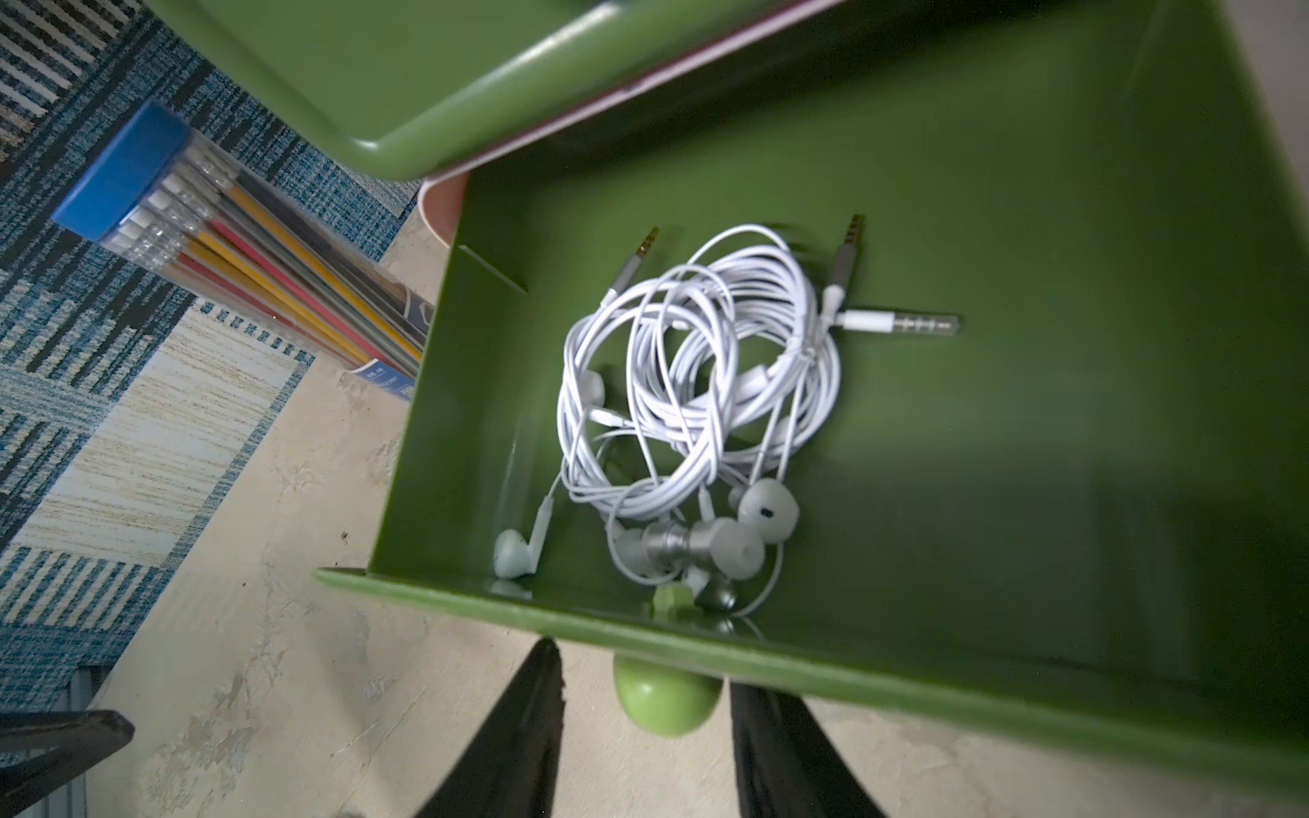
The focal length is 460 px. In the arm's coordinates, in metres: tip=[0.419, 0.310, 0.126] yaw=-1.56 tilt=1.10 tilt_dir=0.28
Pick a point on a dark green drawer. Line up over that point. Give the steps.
Dark green drawer: at (990, 211)
Where the gripper would land: (649, 667)
Offset right in the picture ≈ 0.091 m
Offset up in the picture ≈ 0.094 m
Picture right, in the arm's axes = (cos(yaw), sin(yaw)) = (cos(-1.56), sin(-1.56)) = (0.011, -1.000)
Picture up, in the arm's axes = (-sin(yaw), cos(yaw)) = (1.000, 0.011)
Move = offset right * picture right + offset up * picture up = 0.091 * (0.011, -1.000) + 0.094 * (1.000, 0.011) = (0.095, -0.090) m
New position = tip + move = (0.419, 0.310) + (0.095, -0.090) = (0.514, 0.220) m
Length of the move = sqrt(0.095^2 + (-0.090)^2) = 0.131 m
Lined up before the move (within 0.02 m)? 0.131 >= 0.02, so no
